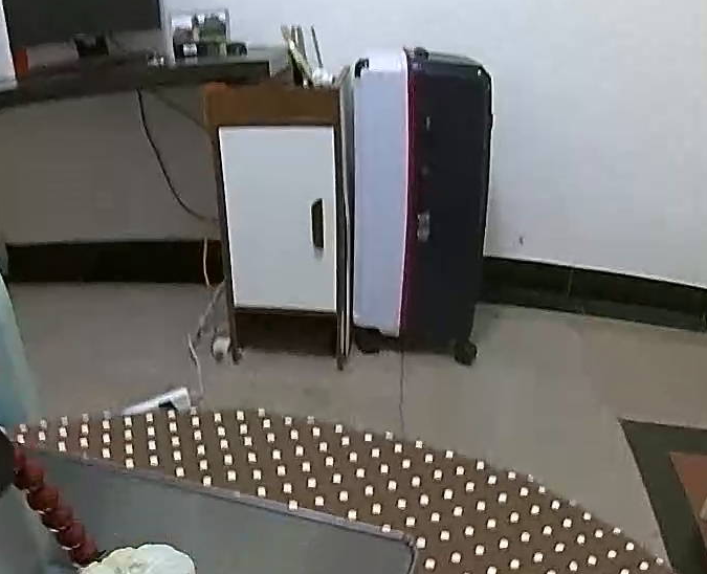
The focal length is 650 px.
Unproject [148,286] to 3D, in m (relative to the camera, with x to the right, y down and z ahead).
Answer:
(-0.680, -0.011, 2.105)

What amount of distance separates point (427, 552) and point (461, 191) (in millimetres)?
1360

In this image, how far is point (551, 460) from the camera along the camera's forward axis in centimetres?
138.2

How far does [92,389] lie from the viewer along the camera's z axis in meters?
1.528

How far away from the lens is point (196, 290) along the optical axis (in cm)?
206.3

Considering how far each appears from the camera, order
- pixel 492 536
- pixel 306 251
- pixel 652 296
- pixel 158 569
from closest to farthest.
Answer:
pixel 158 569
pixel 492 536
pixel 306 251
pixel 652 296

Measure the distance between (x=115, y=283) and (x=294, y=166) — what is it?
0.998 m

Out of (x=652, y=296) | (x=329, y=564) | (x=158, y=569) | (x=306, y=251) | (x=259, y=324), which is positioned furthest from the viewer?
(x=652, y=296)

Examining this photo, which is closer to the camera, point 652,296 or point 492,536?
point 492,536

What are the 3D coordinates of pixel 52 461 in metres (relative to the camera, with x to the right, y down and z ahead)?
(-0.096, 0.055, 0.187)

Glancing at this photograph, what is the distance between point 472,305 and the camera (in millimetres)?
1669

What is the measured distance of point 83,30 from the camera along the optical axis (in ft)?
5.816

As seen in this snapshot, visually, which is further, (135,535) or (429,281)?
(429,281)

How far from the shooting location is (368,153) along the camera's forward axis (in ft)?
4.924

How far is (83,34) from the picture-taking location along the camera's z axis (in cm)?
177.2

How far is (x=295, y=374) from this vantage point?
63.71 inches

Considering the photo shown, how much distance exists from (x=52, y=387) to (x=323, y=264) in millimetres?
761

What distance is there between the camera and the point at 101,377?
62.09 inches

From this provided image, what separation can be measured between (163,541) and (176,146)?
198.6 centimetres

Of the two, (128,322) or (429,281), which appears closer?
(429,281)

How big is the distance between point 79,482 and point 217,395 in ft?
4.471

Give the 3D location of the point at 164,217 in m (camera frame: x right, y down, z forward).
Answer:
(-0.621, -0.247, 2.137)

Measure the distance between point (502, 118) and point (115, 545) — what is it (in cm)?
195.9
